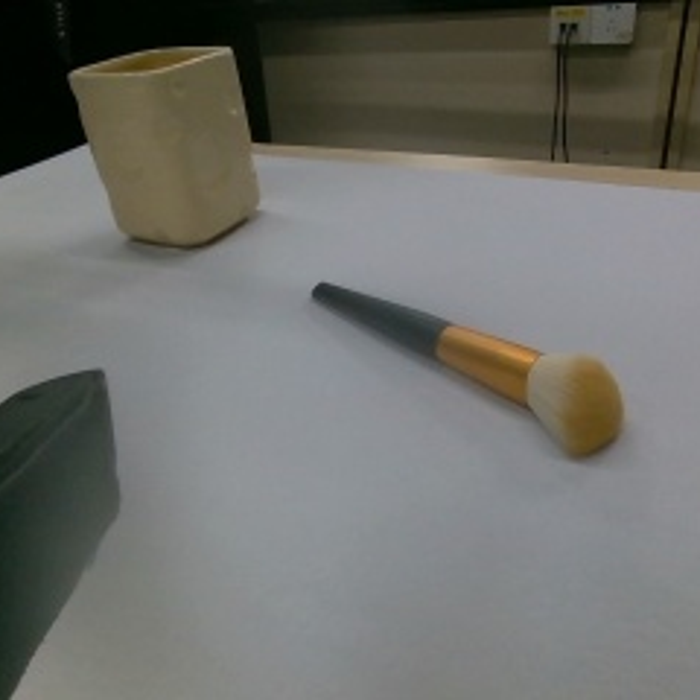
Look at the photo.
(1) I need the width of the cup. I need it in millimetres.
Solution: 94 mm.
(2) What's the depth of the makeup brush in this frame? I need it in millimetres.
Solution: 215 mm.
